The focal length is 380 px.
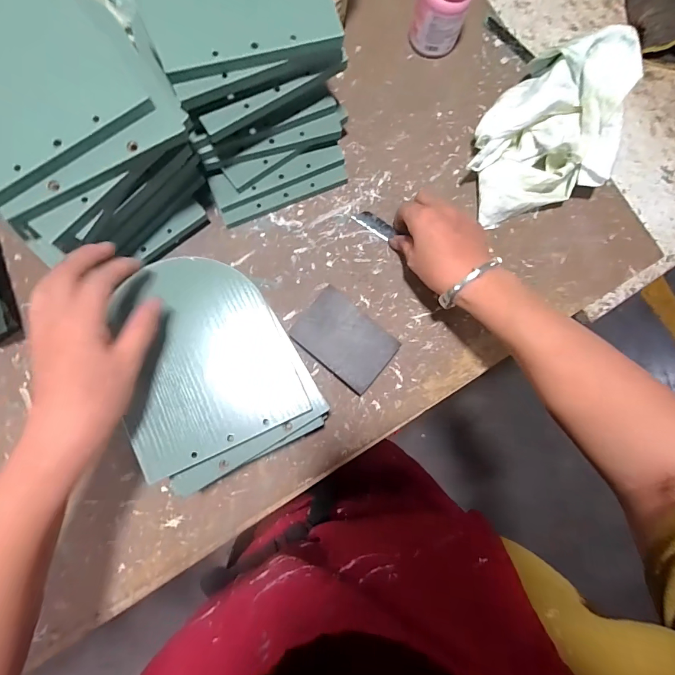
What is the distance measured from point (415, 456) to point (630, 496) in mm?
1143

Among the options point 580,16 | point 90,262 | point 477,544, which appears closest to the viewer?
point 477,544

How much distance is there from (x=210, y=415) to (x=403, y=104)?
1.378 ft

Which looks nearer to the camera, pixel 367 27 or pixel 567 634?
pixel 567 634

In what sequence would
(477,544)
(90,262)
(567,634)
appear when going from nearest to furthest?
(567,634), (477,544), (90,262)

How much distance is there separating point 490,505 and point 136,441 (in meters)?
1.219

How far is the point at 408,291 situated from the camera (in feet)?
1.408

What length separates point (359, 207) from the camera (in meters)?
0.438

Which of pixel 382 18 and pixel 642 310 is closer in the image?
pixel 382 18

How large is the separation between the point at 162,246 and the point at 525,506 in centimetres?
120.1

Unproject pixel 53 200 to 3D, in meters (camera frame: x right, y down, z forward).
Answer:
(-0.213, -0.103, 0.283)

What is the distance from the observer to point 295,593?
19.3cm

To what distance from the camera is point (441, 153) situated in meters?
0.456

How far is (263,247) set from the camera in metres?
0.426

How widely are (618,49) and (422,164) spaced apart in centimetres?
20.7

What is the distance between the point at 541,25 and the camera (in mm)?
513

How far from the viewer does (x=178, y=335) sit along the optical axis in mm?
328

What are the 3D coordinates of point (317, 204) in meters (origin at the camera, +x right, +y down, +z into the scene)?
(-0.023, -0.153, 0.434)

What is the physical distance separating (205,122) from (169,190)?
78 millimetres

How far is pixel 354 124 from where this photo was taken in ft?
1.482

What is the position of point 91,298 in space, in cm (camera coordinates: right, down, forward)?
(-17.2, -2.8, 26.4)

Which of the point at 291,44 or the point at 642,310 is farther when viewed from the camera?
the point at 642,310

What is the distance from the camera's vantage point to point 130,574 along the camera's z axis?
1.235ft
